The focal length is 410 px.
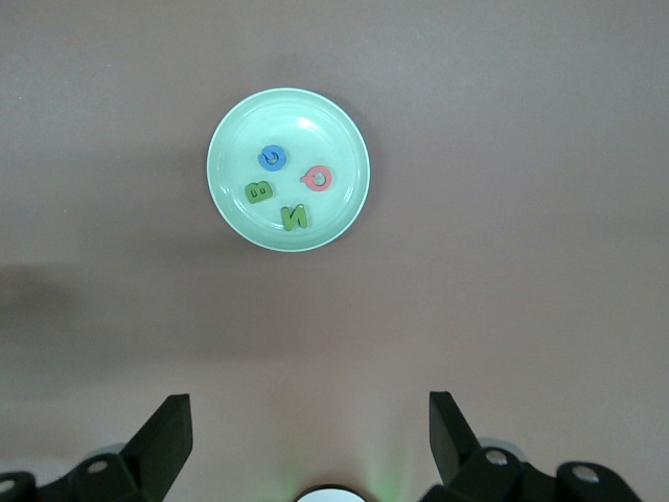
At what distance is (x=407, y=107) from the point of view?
48.9 cm

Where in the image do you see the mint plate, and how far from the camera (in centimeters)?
(235, 213), 51.5 centimeters

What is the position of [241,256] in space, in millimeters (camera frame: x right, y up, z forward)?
(-129, -6, 552)

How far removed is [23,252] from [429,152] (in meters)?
0.56

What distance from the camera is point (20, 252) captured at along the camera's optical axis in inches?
21.56

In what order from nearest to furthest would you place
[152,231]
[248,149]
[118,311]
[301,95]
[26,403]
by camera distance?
[301,95], [248,149], [152,231], [118,311], [26,403]

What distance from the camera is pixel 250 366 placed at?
1.995ft

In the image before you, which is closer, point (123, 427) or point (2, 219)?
point (2, 219)

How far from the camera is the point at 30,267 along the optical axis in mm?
555

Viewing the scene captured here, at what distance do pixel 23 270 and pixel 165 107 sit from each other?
311 mm

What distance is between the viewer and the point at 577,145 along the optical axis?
0.51m

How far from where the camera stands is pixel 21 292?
1.860 ft

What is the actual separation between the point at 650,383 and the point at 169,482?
0.74m

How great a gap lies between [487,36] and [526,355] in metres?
0.44

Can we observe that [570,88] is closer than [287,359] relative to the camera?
Yes

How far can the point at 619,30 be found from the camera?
0.46m

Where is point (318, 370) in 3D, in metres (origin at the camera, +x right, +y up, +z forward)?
(-0.028, -0.178, 0.611)

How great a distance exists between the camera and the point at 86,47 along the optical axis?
46.6 centimetres
